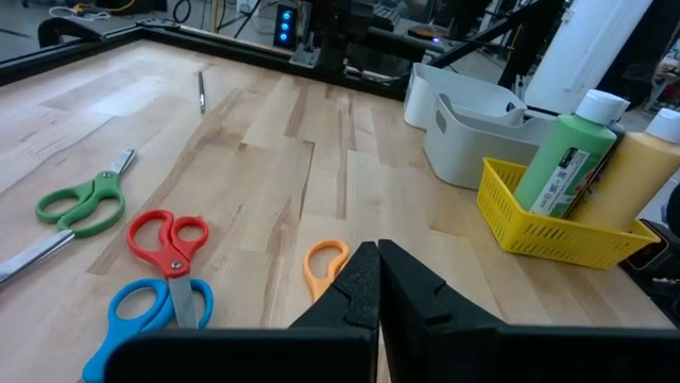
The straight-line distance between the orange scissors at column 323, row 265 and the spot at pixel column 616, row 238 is 284 millimeters.
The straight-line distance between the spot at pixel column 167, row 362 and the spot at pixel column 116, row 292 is 225 millimeters.
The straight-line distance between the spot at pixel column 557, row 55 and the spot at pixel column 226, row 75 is 3744 millimeters.
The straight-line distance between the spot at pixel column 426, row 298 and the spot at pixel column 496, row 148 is 382 millimeters.
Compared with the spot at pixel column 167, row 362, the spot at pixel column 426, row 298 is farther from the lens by 32 millimeters.
